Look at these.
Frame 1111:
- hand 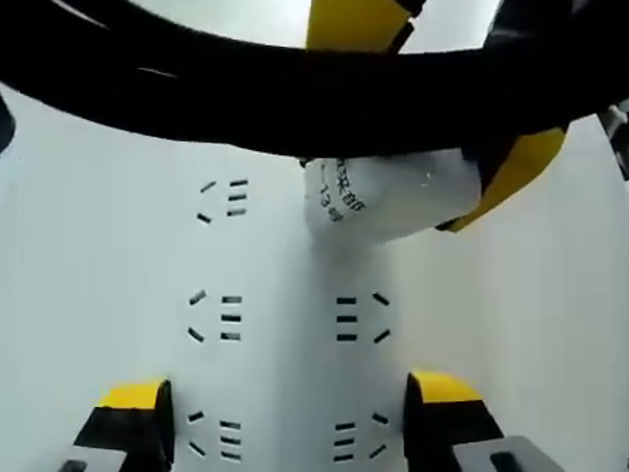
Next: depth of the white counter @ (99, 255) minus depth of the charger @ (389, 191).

around 0.060 meters

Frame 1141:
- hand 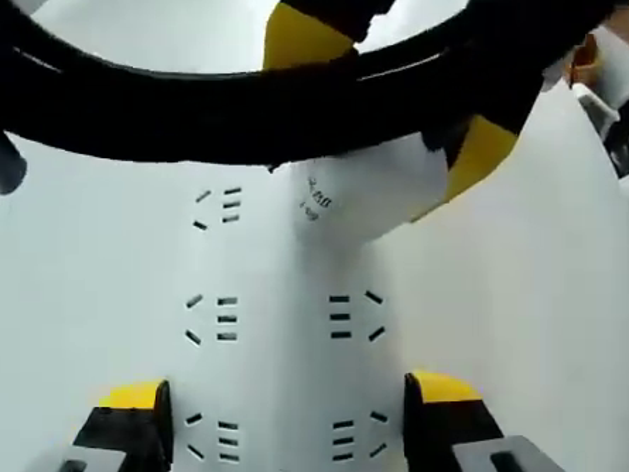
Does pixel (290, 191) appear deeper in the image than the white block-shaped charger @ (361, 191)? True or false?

true

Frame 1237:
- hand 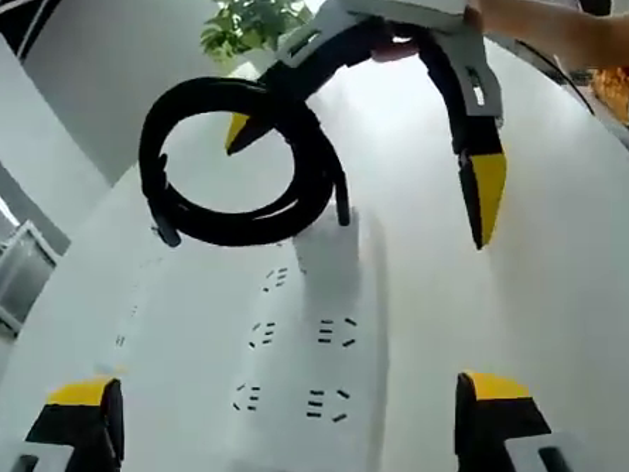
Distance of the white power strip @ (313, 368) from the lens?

around 0.157 meters

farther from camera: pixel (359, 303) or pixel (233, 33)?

pixel (233, 33)

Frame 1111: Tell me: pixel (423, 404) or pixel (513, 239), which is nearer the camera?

pixel (423, 404)

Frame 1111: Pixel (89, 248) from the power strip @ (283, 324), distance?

around 0.118 meters

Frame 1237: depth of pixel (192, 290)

around 0.294 meters

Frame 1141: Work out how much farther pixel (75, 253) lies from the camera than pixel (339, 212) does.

around 0.042 meters

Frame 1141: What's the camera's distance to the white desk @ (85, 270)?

around 0.130 meters

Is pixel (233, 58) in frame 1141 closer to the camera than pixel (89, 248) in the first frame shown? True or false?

false

